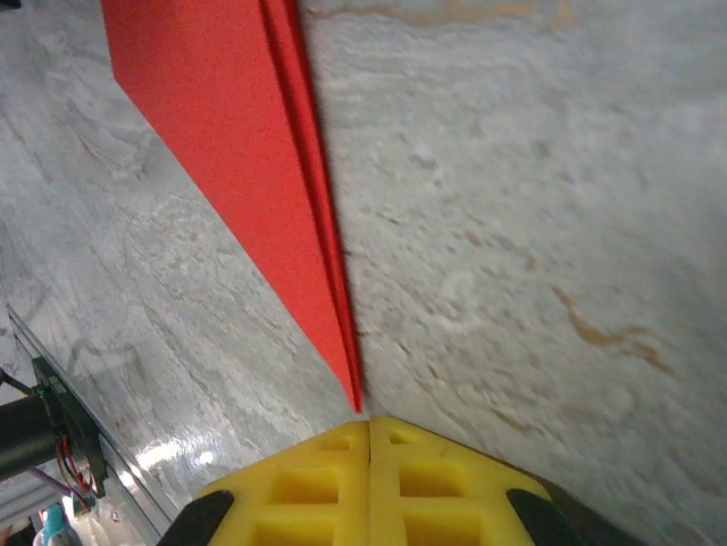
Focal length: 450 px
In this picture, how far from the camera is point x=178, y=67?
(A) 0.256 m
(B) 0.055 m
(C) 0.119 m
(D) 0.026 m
C
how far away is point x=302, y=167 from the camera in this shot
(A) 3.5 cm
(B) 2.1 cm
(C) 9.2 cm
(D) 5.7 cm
C
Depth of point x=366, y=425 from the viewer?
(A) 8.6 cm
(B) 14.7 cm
A
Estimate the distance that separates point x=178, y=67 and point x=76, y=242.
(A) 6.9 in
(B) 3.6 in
A
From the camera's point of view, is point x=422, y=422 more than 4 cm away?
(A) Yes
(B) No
A
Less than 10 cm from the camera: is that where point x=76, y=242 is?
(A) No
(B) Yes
A
